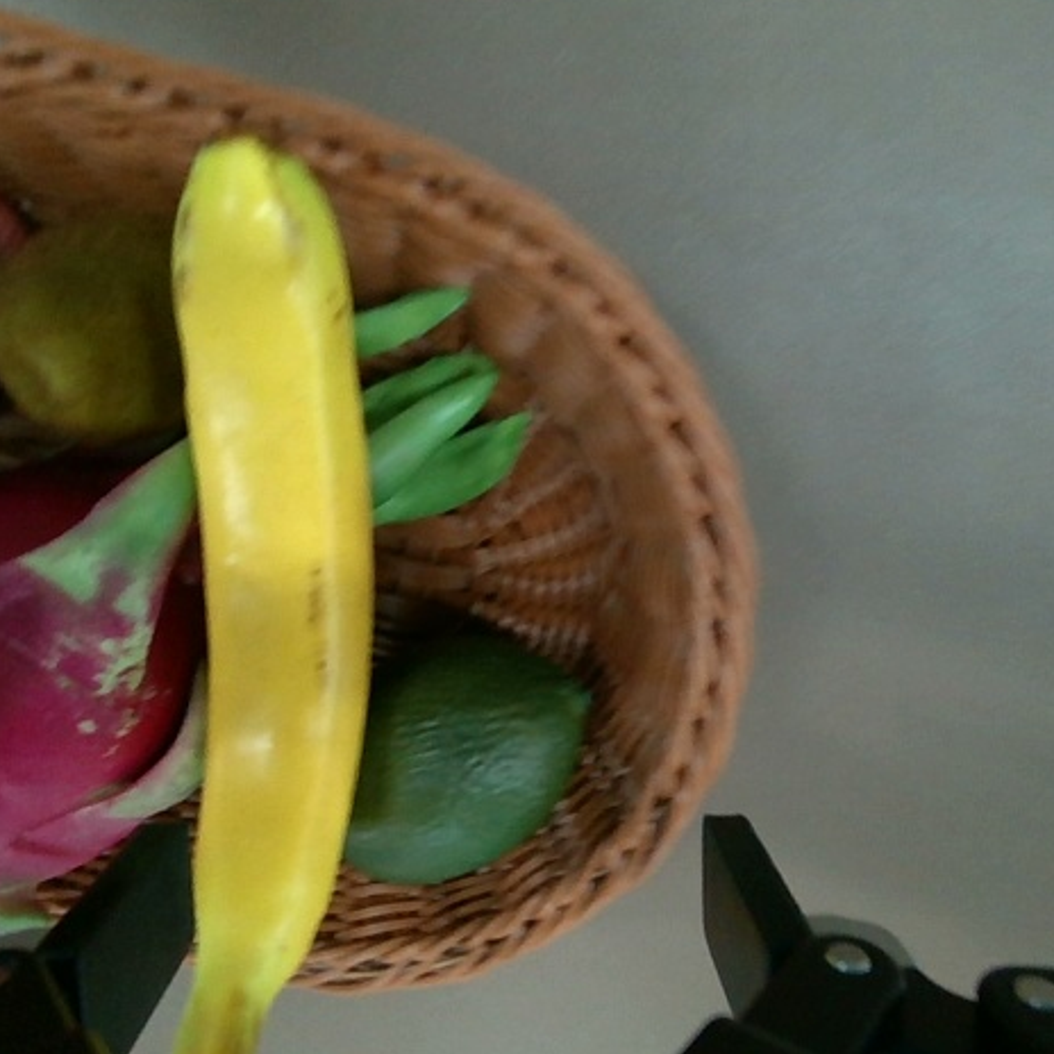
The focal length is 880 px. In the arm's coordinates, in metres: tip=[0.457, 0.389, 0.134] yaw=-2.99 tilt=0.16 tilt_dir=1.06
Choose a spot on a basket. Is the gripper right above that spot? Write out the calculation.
Basket: at (607, 555)
Going straight down, the gripper lands at: (493, 656)
Offset right in the picture ≈ 0.031 m
Offset up in the picture ≈ 0.019 m
Picture right, in the arm's axes = (cos(yaw), sin(yaw)) = (cos(-2.99), sin(-2.99)) = (-0.989, -0.151)
Picture up, in the arm's axes = (-sin(yaw), cos(yaw)) = (0.151, -0.989)
Move = offset right · picture right + offset up · picture up = 0.031 · (-0.989, -0.151) + 0.019 · (0.151, -0.989) = (-0.028, -0.023) m
New position = tip + move = (0.457, 0.389) + (-0.028, -0.023) = (0.429, 0.366) m
Length of the move = √((-0.028)² + (-0.023)²) = 0.036 m
Lined up (within 0.02 m)? 0.036 ≥ 0.02, so no
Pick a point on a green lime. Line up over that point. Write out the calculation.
Green lime: at (478, 721)
Going straight down, the gripper lands at: (493, 656)
Offset right in the picture ≈ -0.003 m
Offset up in the picture ≈ -0.013 m
Picture right, in the arm's axes = (cos(yaw), sin(yaw)) = (cos(-2.99), sin(-2.99)) = (-0.989, -0.151)
Picture up, in the arm's axes = (-sin(yaw), cos(yaw)) = (0.151, -0.989)
Move = offset right · picture right + offset up · picture up = -0.003 · (-0.989, -0.151) + (-0.013) · (0.151, -0.989) = (0.001, 0.013) m
New position = tip + move = (0.457, 0.389) + (0.001, 0.013) = (0.458, 0.402) m
Length of the move = √(0.001² + 0.013²) = 0.013 m
Lined up before moving (within 0.02 m)? 0.013 < 0.02, so yes
